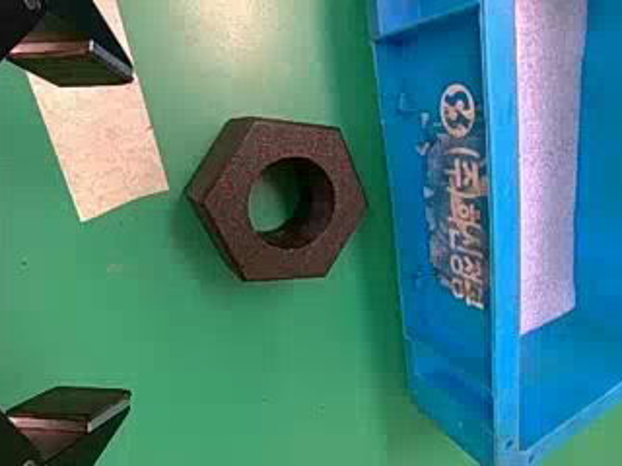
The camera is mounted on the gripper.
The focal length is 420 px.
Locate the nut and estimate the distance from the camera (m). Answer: (x=278, y=199), 0.277 meters
